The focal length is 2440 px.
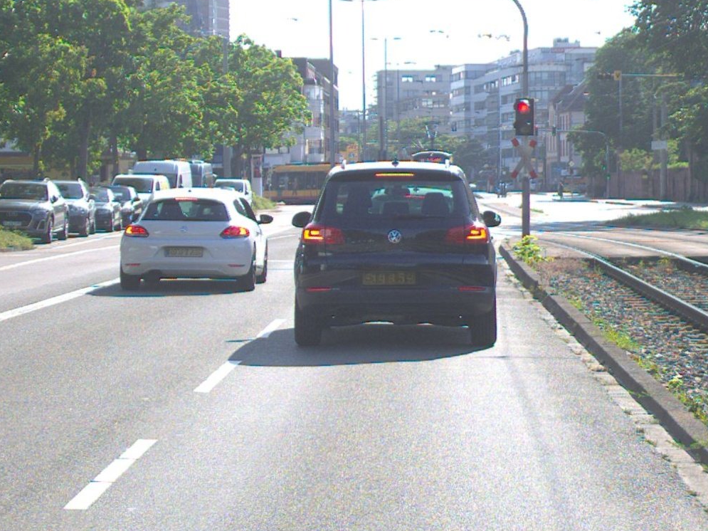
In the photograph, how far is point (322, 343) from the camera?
21.7 meters

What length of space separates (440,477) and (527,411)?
11.6 feet

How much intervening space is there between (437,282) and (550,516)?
33.9 ft

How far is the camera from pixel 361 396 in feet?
54.3

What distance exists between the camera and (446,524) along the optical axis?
10.5 meters

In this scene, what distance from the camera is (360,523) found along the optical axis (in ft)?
34.0

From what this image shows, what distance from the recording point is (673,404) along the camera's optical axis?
615 inches

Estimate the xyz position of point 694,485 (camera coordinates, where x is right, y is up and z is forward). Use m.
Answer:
(1.64, -1.06, 11.74)

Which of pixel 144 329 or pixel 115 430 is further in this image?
pixel 144 329

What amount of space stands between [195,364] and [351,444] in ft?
19.3

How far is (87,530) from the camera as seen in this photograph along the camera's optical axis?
33.8 feet

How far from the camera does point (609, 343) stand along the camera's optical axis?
864 inches

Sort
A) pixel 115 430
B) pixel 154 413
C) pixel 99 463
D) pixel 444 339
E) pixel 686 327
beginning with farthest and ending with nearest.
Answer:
1. pixel 686 327
2. pixel 444 339
3. pixel 154 413
4. pixel 115 430
5. pixel 99 463

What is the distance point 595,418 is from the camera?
15.1 meters

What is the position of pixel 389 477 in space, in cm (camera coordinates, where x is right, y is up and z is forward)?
(18, -104, 1205)

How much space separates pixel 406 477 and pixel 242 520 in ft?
5.72

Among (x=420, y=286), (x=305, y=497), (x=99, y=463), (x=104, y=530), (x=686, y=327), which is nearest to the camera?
(x=104, y=530)

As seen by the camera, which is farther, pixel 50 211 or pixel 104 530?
pixel 50 211

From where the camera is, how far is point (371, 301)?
20.9 metres

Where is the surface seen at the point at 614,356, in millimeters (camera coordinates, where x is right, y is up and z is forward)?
(2198, -759, 20544)

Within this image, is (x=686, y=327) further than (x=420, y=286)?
Yes

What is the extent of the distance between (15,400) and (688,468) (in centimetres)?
557

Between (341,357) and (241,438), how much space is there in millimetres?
6179
